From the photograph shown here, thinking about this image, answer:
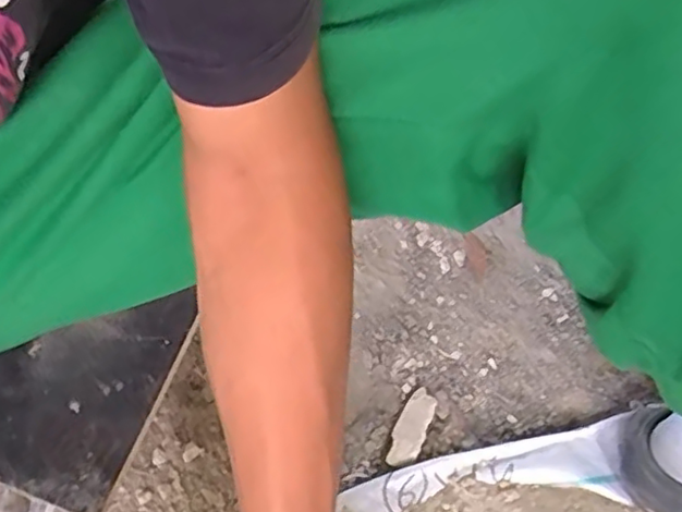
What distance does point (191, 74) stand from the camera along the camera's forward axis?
0.832ft

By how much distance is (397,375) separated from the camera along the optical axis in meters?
0.642

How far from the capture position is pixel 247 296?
30.3cm

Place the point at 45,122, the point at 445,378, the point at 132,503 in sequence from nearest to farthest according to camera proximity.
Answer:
1. the point at 45,122
2. the point at 132,503
3. the point at 445,378

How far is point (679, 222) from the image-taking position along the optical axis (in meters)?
0.328

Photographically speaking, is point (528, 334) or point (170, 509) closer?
point (170, 509)

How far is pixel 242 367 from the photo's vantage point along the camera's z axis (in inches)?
12.26

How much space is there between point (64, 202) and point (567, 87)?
0.248 m

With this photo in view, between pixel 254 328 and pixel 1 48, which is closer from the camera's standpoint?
pixel 1 48

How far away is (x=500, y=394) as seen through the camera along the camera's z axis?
63.6 centimetres

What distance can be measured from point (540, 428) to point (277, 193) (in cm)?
42.5

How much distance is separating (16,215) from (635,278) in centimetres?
32.5

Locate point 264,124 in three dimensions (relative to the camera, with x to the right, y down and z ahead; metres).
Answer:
(-0.030, -0.052, 0.273)

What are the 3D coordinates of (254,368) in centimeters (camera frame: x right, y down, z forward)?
(-3.9, 5.1, 30.8)

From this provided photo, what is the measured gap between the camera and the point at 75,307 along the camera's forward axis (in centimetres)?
42.1

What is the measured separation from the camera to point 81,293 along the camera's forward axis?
41.1cm

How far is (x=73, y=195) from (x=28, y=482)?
228mm

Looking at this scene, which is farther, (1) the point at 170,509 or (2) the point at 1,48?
(1) the point at 170,509

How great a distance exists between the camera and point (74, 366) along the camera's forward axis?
0.502 metres

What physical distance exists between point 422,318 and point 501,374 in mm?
91

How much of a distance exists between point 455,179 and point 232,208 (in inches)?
4.71

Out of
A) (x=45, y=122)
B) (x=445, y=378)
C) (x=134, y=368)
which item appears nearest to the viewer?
(x=45, y=122)

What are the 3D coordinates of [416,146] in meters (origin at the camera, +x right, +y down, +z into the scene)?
(0.036, -0.053, 0.330)
